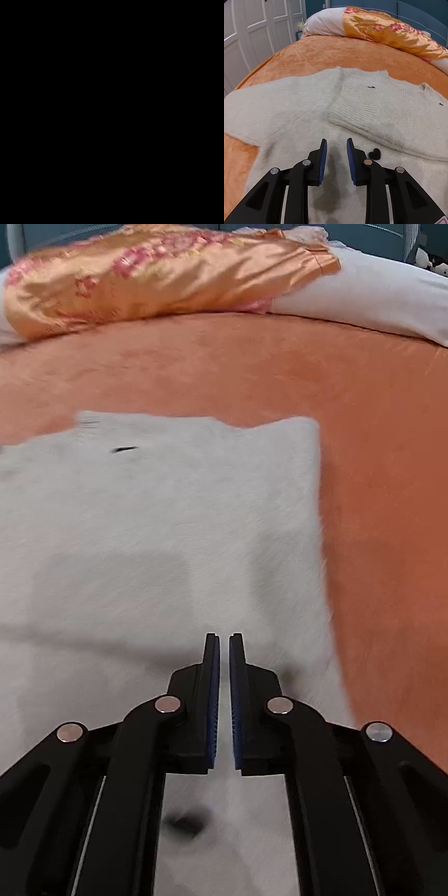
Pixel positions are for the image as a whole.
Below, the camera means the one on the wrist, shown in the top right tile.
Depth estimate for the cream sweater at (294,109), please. The z-distance from the camera to the cream sweater at (294,109) is 17.7 centimetres.
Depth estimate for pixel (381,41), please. The z-distance from the camera to pixel (381,41) is 51.4 centimetres.
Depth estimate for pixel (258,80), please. The z-distance from the camera to pixel (258,80) is 25.1 centimetres.
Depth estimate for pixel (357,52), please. The z-distance from the camera to pixel (357,52) is 37.5 centimetres.
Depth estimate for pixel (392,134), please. The z-distance from the camera to pixel (392,134) is 14.6 centimetres.
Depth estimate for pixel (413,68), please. The z-distance from the camera to pixel (413,68) is 31.8 centimetres.
